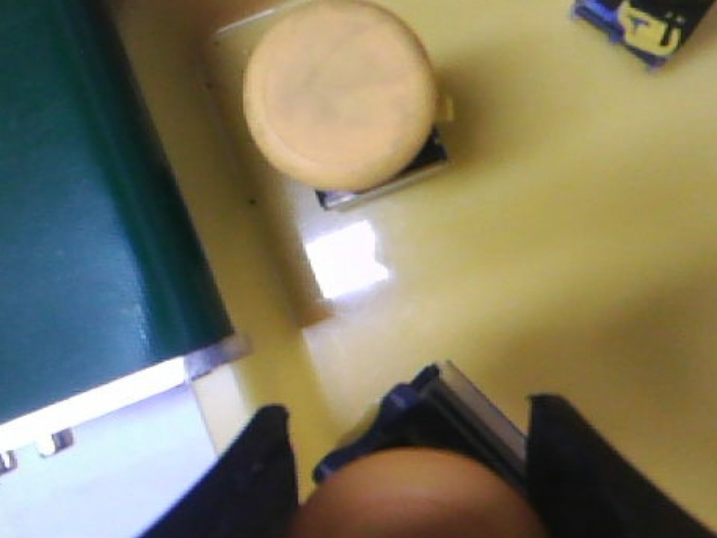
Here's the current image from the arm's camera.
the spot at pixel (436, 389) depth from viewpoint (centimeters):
12.0
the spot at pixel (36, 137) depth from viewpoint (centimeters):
17.0
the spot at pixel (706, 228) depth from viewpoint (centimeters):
21.7
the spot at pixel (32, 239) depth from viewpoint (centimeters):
17.0
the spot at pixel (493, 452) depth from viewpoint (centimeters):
11.6
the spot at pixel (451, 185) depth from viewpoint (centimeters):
22.8
